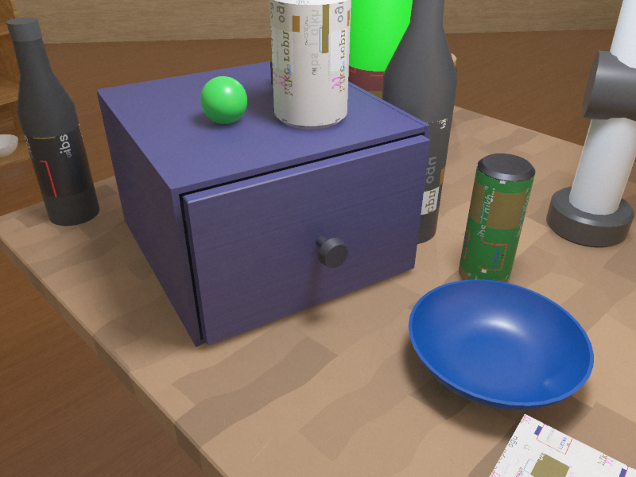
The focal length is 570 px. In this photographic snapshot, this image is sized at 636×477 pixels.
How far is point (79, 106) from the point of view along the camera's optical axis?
8.661ft

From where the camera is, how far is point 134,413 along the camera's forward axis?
1.201 m

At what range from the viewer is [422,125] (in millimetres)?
538

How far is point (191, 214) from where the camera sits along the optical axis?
1.439 ft

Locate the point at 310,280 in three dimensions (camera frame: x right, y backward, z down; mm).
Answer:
(-7, -541, 39)

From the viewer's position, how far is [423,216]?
0.644 meters

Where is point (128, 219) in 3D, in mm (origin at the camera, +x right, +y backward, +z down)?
(-223, -673, -22)

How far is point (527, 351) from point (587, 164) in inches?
9.70

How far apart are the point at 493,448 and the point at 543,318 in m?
0.146

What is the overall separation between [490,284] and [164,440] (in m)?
0.844

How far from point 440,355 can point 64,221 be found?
1.534 ft

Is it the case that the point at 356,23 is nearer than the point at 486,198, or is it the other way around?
the point at 486,198

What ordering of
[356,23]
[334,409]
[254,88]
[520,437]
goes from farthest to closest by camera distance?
[356,23] > [254,88] > [334,409] > [520,437]

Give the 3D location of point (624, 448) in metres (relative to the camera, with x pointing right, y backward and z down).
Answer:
(0.234, -0.437, 0.160)

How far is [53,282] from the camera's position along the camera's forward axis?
23.66 inches

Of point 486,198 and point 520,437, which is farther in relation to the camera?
point 486,198

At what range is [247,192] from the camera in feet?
1.493

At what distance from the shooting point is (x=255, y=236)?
0.481 m

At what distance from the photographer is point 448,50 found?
56.5 cm

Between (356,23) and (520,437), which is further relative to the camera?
(356,23)

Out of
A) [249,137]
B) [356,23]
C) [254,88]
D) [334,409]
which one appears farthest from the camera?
[356,23]

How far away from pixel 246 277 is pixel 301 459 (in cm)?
15.7

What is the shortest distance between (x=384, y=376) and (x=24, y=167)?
203.9 centimetres
